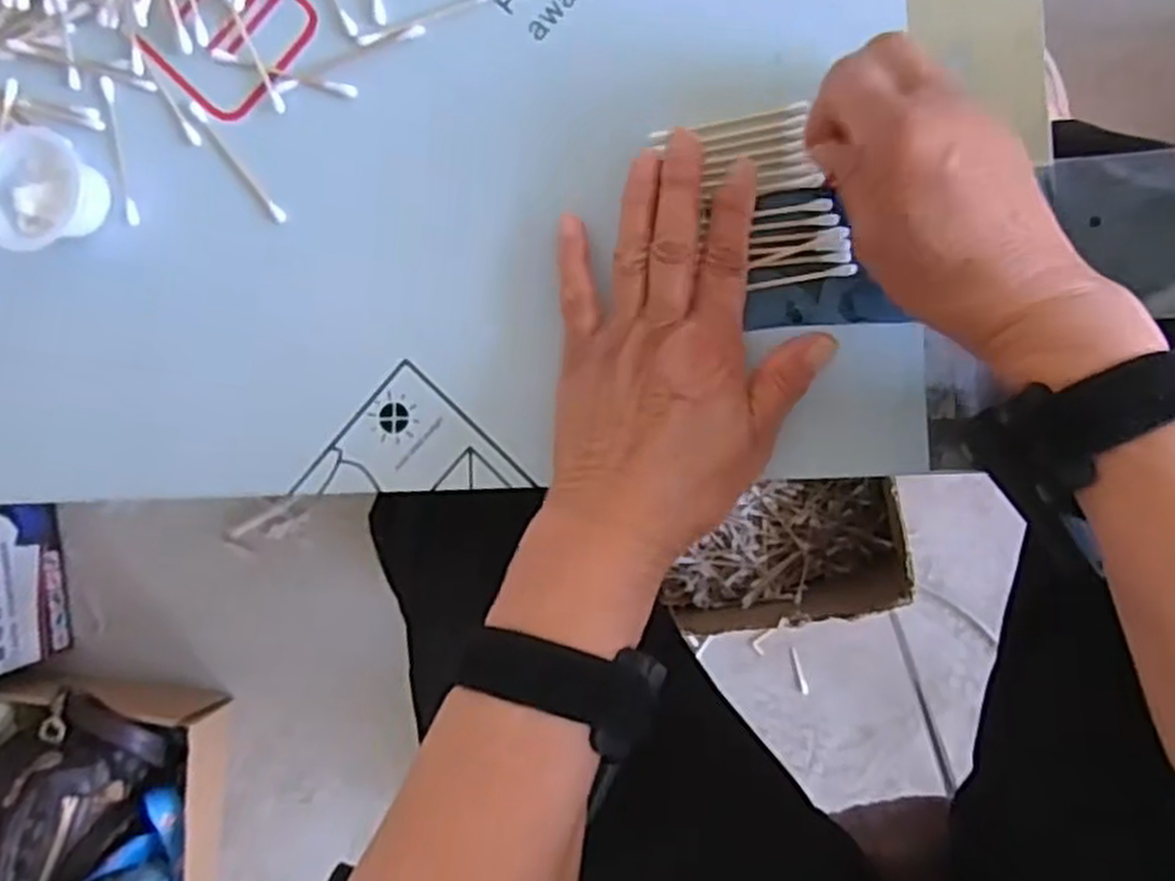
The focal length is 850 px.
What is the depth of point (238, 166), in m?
0.393
